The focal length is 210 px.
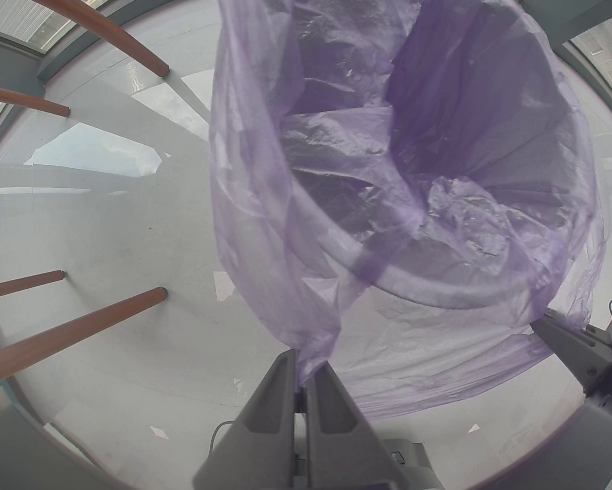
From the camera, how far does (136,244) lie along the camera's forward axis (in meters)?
0.319

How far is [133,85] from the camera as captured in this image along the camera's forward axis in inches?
10.59

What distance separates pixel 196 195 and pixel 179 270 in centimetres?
13.3

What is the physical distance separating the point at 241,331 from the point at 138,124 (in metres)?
0.428

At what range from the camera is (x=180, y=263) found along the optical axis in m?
0.322

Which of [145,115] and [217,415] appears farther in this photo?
[217,415]

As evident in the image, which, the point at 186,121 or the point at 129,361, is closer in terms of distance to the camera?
the point at 186,121

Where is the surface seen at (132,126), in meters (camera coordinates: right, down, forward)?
(-0.324, -0.224, 0.284)

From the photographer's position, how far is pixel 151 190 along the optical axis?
30.4 cm

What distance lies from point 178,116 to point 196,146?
0.071 meters

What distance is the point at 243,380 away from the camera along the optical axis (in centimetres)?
35.7

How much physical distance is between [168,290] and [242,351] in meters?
0.175

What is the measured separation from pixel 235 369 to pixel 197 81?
0.530m

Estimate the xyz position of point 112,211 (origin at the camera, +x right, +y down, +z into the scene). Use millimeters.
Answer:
(-379, -67, 310)

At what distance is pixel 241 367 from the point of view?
352mm

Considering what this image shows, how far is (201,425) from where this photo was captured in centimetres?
38.9

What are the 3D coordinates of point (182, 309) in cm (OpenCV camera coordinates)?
(-22.5, 11.9, 33.5)

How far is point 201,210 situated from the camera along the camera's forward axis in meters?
0.308

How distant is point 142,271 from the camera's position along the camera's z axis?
327 millimetres

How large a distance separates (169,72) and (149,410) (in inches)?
31.78
